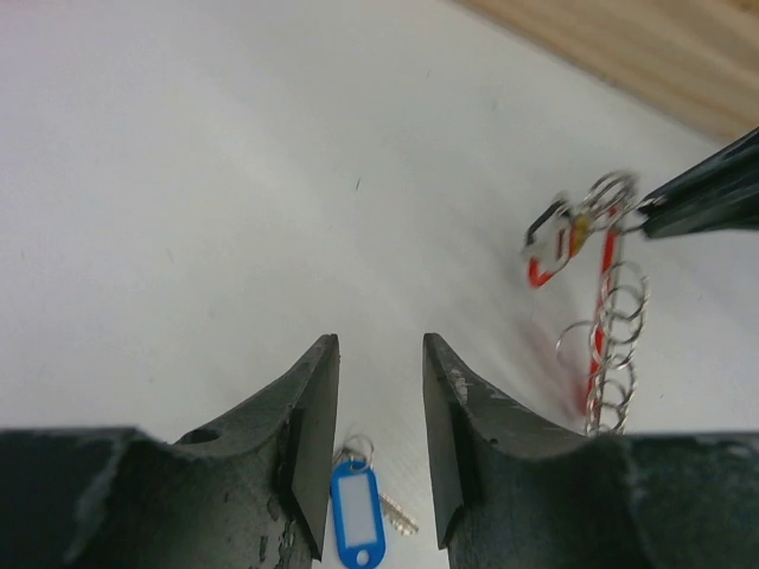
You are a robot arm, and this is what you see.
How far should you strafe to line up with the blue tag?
left by 0.5 inches
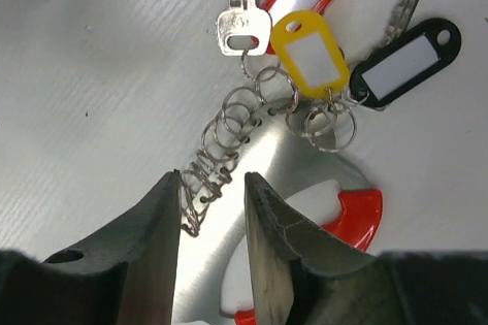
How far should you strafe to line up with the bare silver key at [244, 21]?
right by 0.5 inches
